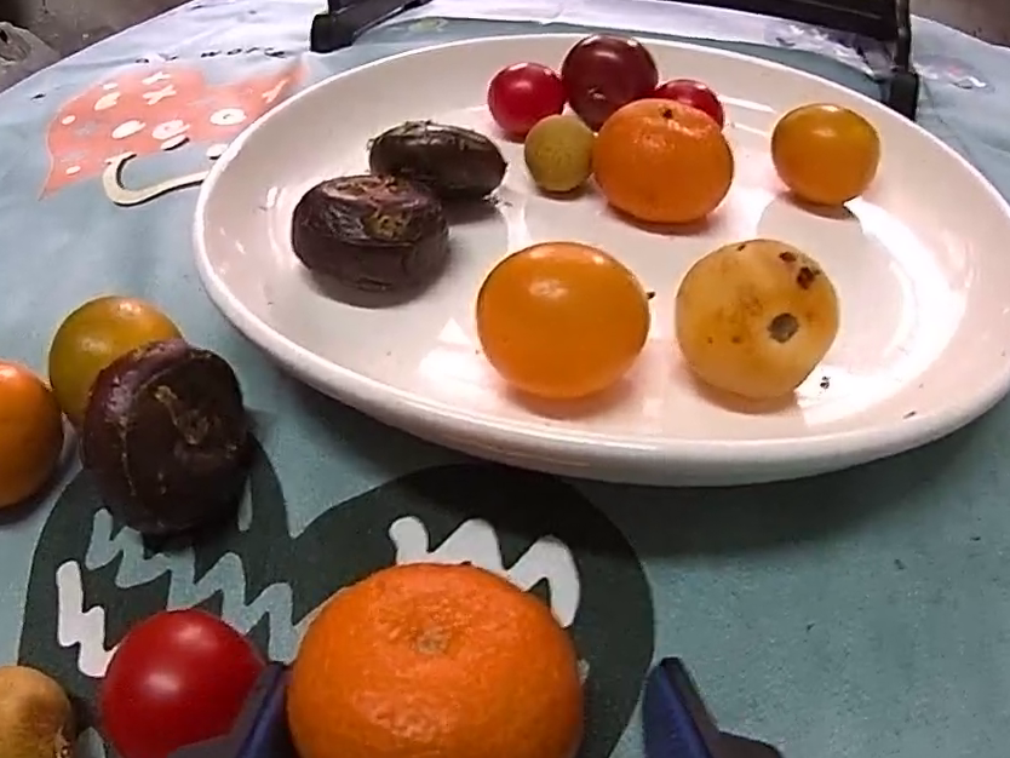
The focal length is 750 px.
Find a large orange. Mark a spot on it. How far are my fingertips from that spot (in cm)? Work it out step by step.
Where the fingertips would meet: pixel (483, 693), depth: about 12.9 cm
Large orange: pixel (436, 683), depth: about 9.9 cm
Forward = object depth - fingertip depth = 9.9 - 12.9 = -3.0 cm
Right of the fingertips: about -0.7 cm
Down from the fingertips: about -1.0 cm
Distance = sqrt(forward^2 + right^2 + down^2) = sqrt((-3.0)^2 + (-0.7)^2 + (-1.0)^2) = 3.2 cm
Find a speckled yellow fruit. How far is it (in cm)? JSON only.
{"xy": [752, 306], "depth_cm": 14.7}
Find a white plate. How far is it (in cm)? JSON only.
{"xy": [934, 268], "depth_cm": 19.7}
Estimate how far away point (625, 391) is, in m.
0.171
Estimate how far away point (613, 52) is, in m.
0.250
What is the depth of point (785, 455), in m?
0.119
